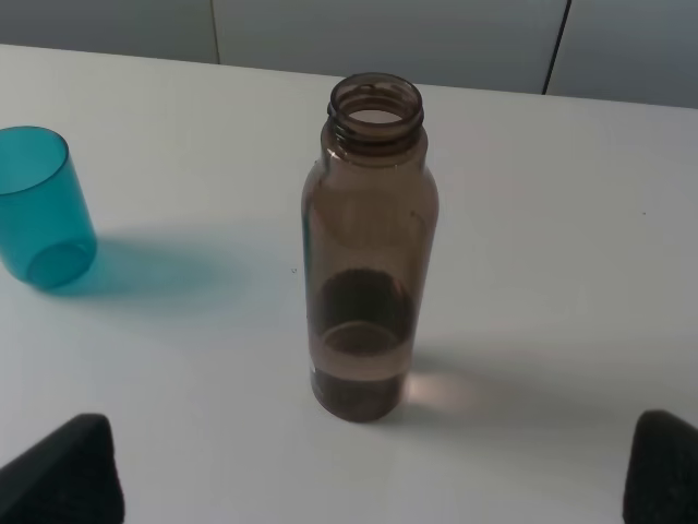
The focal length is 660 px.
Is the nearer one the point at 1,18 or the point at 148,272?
the point at 148,272

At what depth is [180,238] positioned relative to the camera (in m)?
0.499

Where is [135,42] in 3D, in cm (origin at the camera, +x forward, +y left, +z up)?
(79.4, 25.5, 26.2)

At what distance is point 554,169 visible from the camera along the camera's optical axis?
570 millimetres

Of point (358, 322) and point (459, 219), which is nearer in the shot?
point (358, 322)

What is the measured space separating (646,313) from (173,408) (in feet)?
1.074

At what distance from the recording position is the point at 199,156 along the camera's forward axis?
0.560 m

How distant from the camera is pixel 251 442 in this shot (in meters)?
0.396

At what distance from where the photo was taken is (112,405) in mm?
408

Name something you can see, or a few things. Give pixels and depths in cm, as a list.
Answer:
- bottle (370,251): 29.6 cm
- teal cup (38,209): 42.0 cm

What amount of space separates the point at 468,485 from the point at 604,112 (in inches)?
15.67

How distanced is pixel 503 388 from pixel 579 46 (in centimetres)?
46.1

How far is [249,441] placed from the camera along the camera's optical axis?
39.6cm

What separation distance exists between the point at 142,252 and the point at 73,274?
0.048 meters

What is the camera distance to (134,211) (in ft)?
1.688

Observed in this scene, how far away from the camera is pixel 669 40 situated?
71.2 centimetres

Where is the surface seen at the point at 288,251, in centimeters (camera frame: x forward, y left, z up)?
(49.6, 4.7, 0.9)

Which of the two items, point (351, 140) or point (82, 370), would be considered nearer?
point (351, 140)
